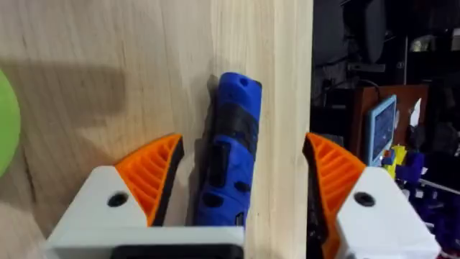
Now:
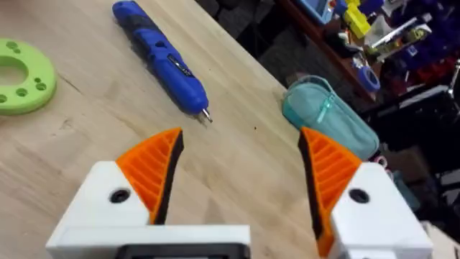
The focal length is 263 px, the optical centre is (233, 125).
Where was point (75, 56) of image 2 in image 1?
[74, 59]
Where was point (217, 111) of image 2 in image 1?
hidden
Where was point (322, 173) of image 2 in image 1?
[327, 177]
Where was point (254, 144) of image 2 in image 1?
hidden
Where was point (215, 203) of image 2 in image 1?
hidden
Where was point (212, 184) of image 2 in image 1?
hidden
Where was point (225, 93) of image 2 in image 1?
hidden
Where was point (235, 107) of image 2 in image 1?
hidden
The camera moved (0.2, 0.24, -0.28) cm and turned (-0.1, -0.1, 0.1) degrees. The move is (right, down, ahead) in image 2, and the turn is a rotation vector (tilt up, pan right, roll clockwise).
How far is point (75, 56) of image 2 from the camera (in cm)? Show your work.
Same point in image 1: (74, 59)
Lens distortion: small
Without the rotation = (74, 59) rotated by (0.1, 0.1, -0.1) degrees = (74, 59)
Parallax in y = 59 - 56 = 3 px, too small to triangulate
Depth by eye ≈ 15.2 cm
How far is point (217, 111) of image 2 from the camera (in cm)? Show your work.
Same point in image 1: hidden, so can't triangulate
Depth by eye ≈ 24.2 cm
